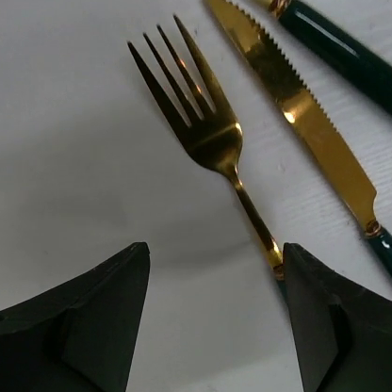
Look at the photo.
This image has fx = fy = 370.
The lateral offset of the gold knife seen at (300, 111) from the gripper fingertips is 0.035 m to the right.
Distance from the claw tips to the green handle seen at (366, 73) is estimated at 0.089 m.
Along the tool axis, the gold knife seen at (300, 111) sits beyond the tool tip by 0.039 m.
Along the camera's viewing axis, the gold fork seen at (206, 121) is 0.143 m out.
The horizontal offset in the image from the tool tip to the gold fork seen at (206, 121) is 0.002 m to the left.
